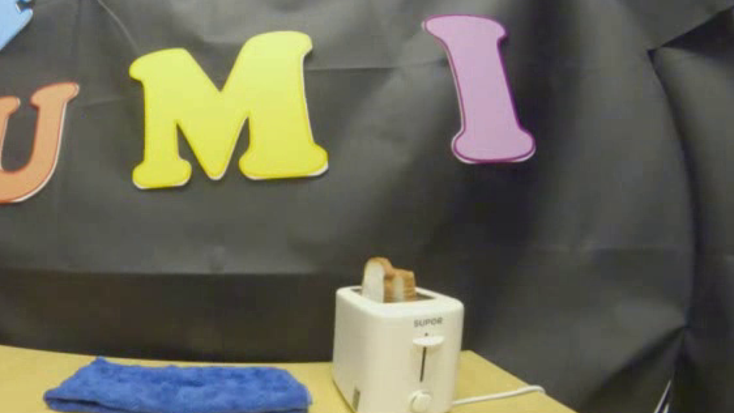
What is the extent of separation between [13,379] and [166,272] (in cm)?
34.1

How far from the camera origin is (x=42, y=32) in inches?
27.80

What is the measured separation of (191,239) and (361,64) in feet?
1.500

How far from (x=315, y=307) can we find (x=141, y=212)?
355 millimetres

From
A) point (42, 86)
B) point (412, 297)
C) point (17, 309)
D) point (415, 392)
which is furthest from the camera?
point (42, 86)

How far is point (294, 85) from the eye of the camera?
0.700 m

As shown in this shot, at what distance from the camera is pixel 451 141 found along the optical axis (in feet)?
2.207

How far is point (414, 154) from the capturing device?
26.57 inches

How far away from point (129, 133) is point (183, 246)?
0.269 meters

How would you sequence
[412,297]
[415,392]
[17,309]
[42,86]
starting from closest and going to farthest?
[415,392] < [412,297] < [17,309] < [42,86]

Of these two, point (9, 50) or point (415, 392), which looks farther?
point (9, 50)

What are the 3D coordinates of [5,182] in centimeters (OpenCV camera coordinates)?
(-73.1, -7.9, 62.6)

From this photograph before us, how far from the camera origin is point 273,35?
2.350ft

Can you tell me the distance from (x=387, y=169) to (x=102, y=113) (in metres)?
0.550

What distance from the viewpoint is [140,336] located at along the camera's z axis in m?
0.617

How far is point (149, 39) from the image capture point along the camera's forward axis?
27.94 inches

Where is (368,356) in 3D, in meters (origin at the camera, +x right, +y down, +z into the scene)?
(0.013, 0.189, 0.455)

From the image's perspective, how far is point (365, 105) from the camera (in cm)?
69.5

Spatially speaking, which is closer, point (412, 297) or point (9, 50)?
point (412, 297)

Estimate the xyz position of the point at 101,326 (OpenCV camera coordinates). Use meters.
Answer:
(-0.462, 0.247, 0.606)

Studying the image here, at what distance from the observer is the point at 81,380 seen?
0.436 metres

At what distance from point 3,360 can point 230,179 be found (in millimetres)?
577
